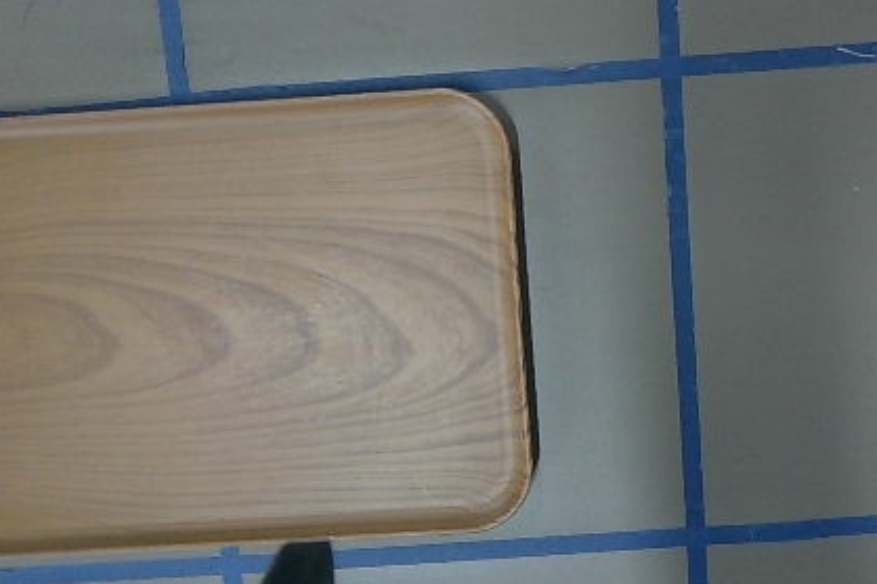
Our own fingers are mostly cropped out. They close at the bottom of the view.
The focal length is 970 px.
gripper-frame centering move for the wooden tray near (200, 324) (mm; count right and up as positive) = -193, -37
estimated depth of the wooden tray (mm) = 495
